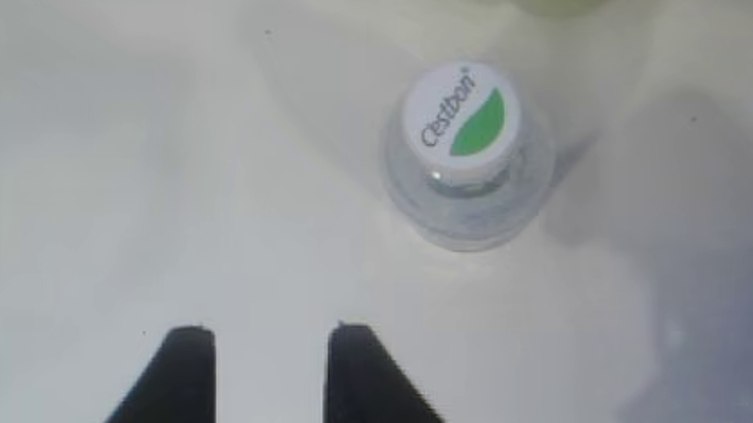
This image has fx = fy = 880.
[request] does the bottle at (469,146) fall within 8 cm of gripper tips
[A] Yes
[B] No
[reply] [B] No
